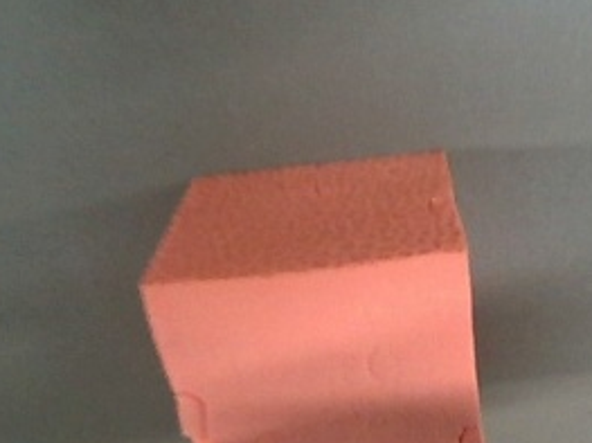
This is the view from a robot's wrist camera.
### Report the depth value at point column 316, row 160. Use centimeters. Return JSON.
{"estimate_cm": 21.0}

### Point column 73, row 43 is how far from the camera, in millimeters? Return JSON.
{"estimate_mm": 203}

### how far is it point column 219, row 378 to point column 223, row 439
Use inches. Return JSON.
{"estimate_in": 0.5}

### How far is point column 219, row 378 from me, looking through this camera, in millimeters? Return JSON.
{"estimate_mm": 173}

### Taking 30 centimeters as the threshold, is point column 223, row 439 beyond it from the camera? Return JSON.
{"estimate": false}

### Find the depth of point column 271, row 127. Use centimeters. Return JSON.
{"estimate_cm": 20.7}

